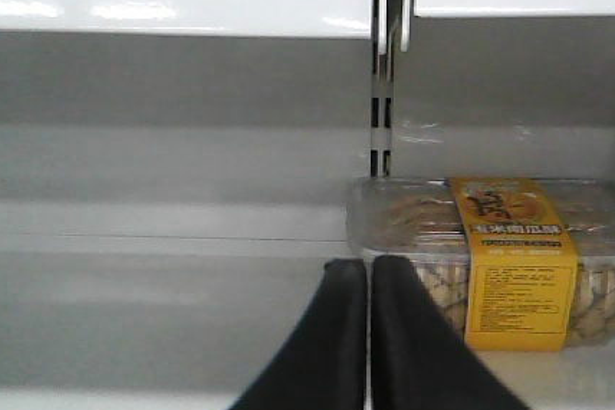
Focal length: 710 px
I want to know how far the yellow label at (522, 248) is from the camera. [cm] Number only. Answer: 48.3
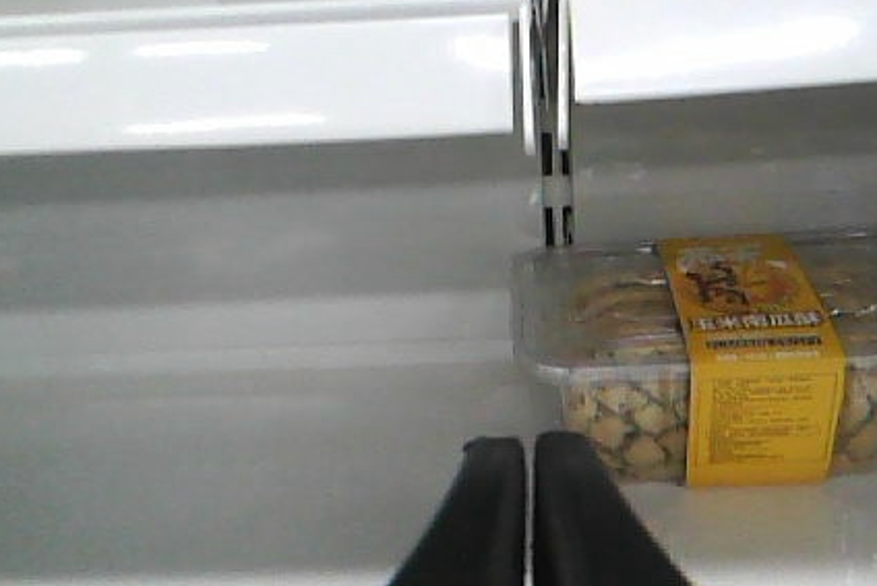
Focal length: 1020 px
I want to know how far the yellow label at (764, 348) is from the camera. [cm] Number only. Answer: 48.5
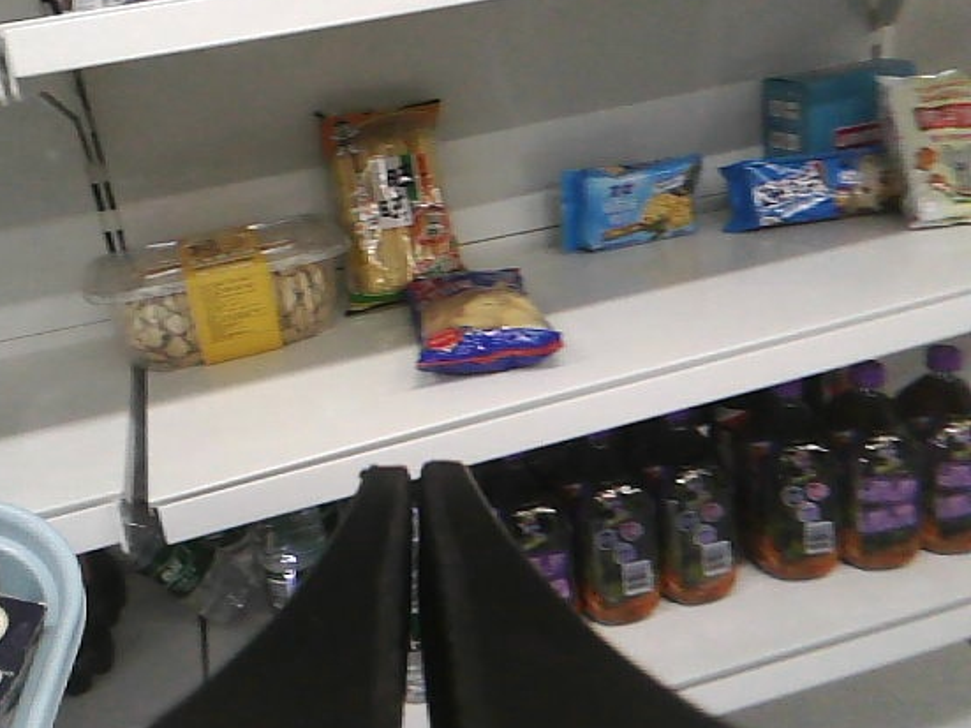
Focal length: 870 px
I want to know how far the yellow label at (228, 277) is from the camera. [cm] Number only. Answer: 74.6
